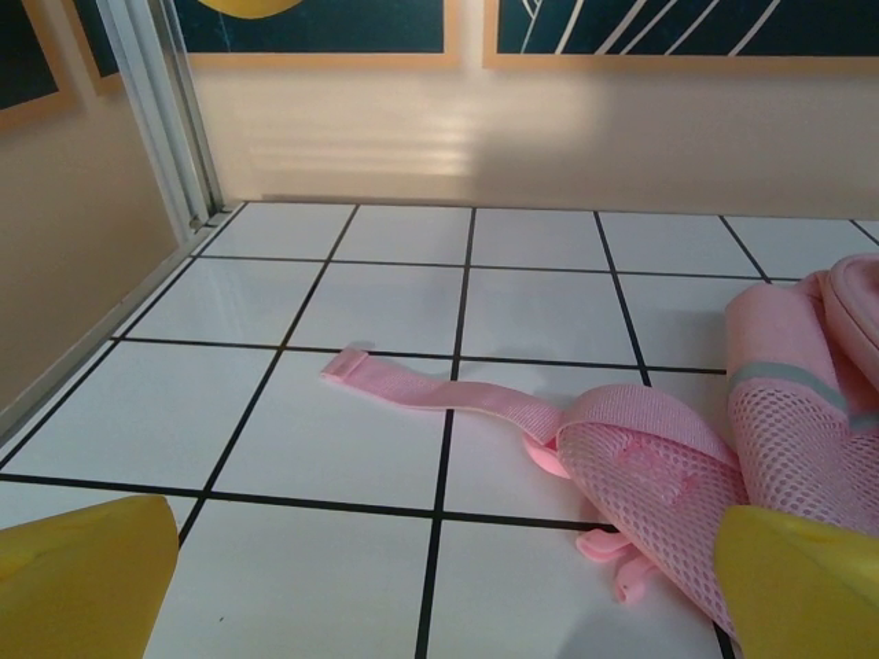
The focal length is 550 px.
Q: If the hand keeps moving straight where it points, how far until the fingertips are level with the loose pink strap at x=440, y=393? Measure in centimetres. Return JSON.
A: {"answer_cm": 16.4}
